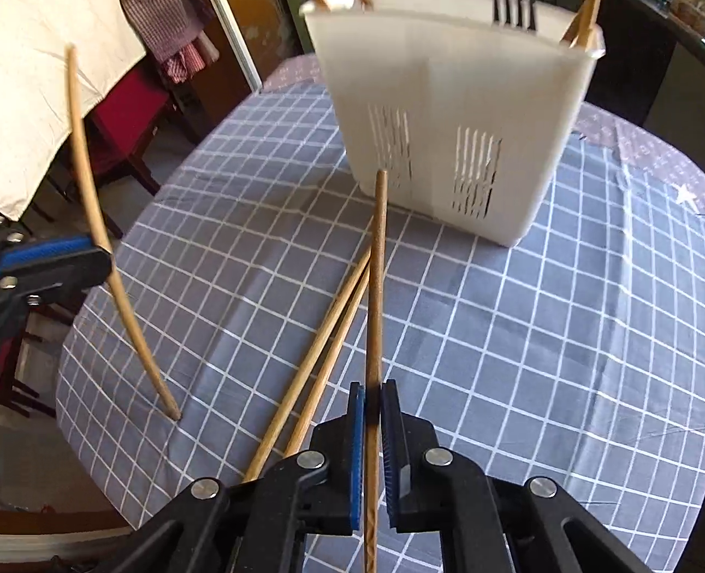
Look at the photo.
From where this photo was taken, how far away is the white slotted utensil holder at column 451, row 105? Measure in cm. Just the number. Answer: 14.3
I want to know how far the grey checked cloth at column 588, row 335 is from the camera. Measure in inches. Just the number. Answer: 7.2
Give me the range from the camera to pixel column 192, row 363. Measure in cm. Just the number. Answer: 22.8
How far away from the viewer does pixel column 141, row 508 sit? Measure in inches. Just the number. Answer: 7.2
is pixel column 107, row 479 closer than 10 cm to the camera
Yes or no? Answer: no
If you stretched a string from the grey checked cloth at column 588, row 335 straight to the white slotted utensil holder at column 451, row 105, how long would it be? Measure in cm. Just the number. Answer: 16.6
